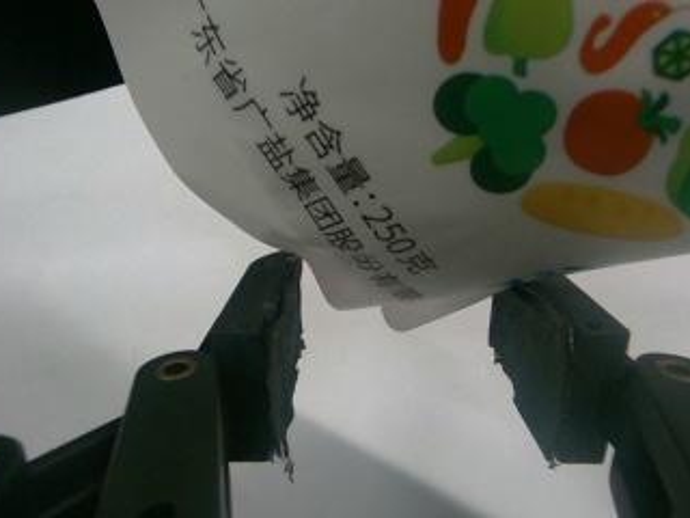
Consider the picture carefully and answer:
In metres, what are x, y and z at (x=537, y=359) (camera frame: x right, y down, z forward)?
(0.033, 0.017, 0.079)

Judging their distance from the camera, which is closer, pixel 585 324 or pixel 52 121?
pixel 585 324

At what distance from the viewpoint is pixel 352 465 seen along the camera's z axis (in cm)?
13.8

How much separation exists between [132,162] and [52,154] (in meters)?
0.056

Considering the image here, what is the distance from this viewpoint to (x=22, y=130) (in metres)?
0.336

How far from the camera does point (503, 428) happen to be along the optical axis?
0.146 m

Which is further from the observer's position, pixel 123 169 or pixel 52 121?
pixel 52 121

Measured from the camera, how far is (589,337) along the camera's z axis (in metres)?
0.068

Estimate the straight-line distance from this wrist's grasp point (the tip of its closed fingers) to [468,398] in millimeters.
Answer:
66

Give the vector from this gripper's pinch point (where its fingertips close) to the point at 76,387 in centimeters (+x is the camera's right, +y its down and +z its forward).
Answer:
(-10.3, 3.7, 4.9)

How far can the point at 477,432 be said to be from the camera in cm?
14.6

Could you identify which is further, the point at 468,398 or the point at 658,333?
the point at 658,333

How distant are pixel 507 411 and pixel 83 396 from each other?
14.1 cm

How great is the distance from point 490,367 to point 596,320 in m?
0.100

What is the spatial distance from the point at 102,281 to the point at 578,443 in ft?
0.640

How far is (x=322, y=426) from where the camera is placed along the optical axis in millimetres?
148

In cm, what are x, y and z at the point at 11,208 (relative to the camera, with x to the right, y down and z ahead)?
(-17.8, -2.7, 25.4)

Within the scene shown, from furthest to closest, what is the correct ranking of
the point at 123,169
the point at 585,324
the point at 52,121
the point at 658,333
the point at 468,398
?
1. the point at 52,121
2. the point at 123,169
3. the point at 658,333
4. the point at 468,398
5. the point at 585,324

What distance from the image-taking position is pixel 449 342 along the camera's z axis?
175 mm

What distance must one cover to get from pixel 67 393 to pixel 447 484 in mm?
127

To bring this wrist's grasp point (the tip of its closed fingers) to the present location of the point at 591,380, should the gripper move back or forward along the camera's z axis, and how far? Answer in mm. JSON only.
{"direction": "back", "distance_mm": 43}

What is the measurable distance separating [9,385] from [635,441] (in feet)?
0.606

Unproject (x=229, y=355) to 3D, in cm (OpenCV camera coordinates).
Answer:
(-1.8, 1.5, 7.2)

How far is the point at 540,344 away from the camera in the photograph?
0.078m

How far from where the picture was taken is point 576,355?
6.9cm

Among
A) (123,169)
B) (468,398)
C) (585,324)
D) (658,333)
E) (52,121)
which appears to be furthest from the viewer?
(52,121)

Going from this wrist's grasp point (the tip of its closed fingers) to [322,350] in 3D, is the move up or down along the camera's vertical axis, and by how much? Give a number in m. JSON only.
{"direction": "down", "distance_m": 0.027}
